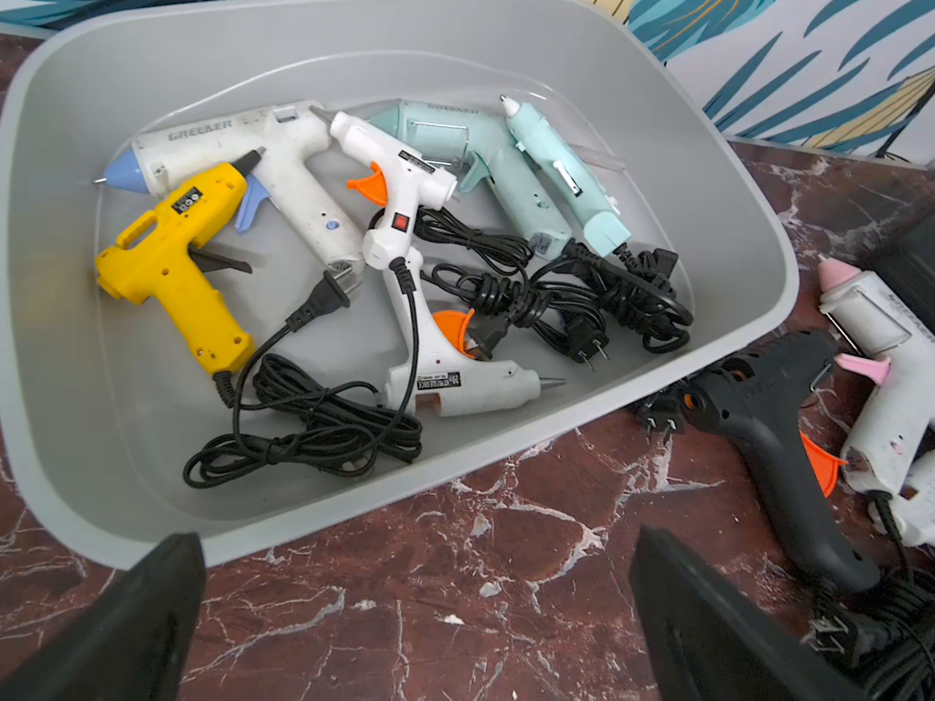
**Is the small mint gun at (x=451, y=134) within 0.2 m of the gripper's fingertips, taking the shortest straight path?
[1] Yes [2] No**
[2] No

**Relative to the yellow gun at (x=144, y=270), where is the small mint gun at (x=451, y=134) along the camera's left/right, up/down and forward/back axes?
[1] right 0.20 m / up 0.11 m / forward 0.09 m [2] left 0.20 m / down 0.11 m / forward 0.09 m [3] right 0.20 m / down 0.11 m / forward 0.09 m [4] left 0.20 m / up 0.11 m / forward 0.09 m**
[1] right 0.20 m / up 0.11 m / forward 0.09 m

